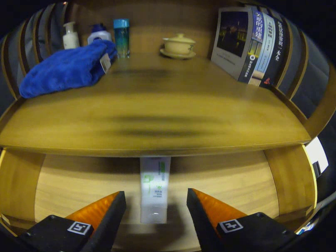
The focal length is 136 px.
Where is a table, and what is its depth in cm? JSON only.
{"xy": [153, 121], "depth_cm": 13.6}
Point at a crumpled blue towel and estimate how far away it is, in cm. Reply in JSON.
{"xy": [68, 68], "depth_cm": 14.3}
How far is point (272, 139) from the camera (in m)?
0.126
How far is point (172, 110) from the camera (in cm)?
14.9
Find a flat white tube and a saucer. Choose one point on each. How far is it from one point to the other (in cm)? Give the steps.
Flat white tube: at (155, 188), depth ≈ 18.8 cm
Saucer: at (178, 55), depth ≈ 26.5 cm
Gap across the image ≈ 31.8 cm
Depth gap = 26.5 - 18.8 = 7.7 cm
Distance = √(gap across the image² + depth gap²) = √(31.8² + 7.7²) = 32.7 cm
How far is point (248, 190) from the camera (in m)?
0.207
